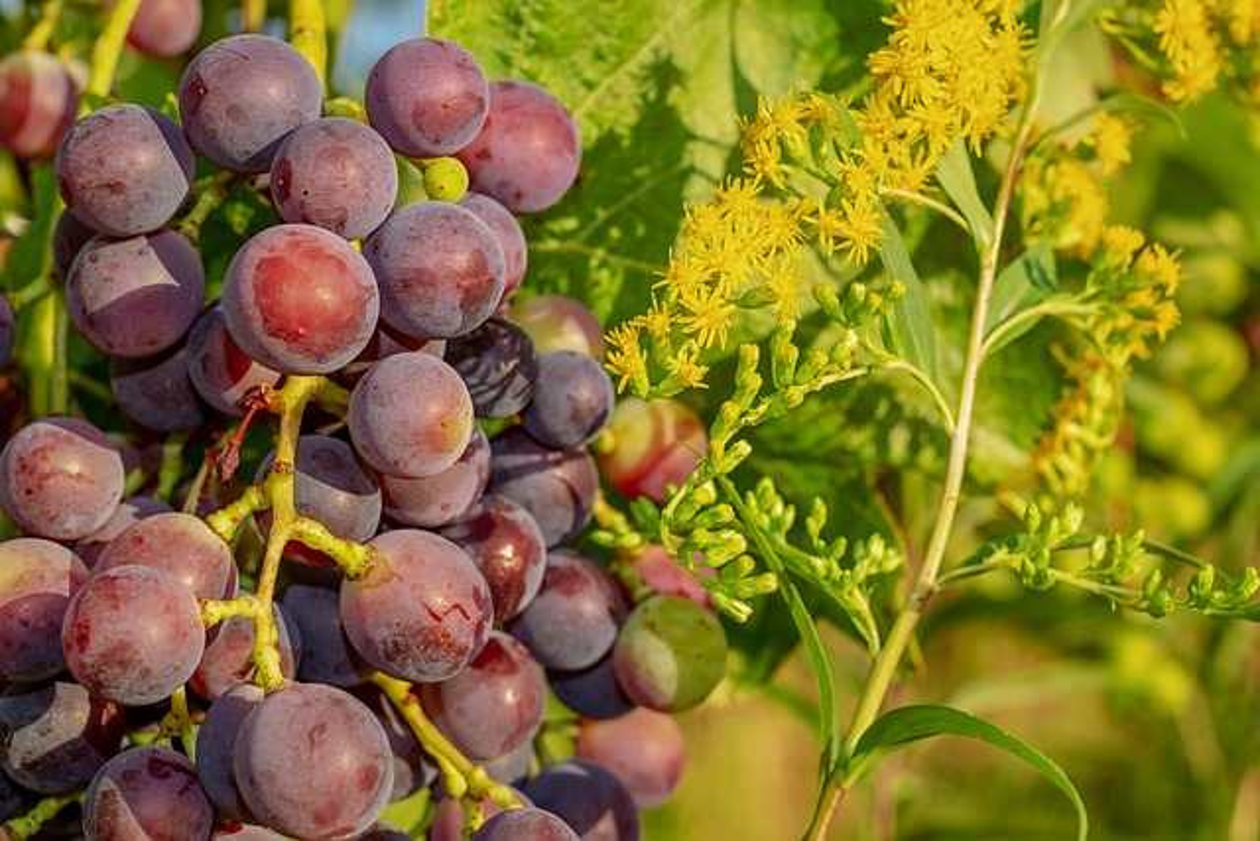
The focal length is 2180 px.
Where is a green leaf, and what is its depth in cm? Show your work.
Pixel: (910, 304)
Edges: (882, 207), (928, 377)
Size in pixels = √((928 - 882)² + (377 - 207)²) = 176 px
True size ≈ 2.2 cm
Distance = focal length × true size / size in pixels = 2180 × 2.2 / 176 = 27.2 cm
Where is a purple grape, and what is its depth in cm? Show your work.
Pixel: (418, 607)
Edges: (373, 540), (459, 668)
Size in pixels = √((459 - 373)² + (668 - 540)²) = 154 px
True size ≈ 1.8 cm
Distance = focal length × true size / size in pixels = 2180 × 1.8 / 154 = 25.5 cm
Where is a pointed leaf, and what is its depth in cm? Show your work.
Pixel: (965, 194)
Edges: (949, 148), (987, 247)
Size in pixels = √((987 - 949)² + (247 - 148)²) = 106 px
True size ≈ 1.4 cm
Distance = focal length × true size / size in pixels = 2180 × 1.4 / 106 = 28.8 cm
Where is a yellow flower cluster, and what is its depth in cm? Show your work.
Pixel: (1073, 186)
Edges: (1046, 235), (1115, 115)
Size in pixels = √((1115 - 1046)² + (235 - 115)²) = 138 px
True size ≈ 2.0 cm
Distance = focal length × true size / size in pixels = 2180 × 2.0 / 138 = 31.6 cm
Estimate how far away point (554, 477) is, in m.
0.28
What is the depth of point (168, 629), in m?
0.24
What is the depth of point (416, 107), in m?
0.26
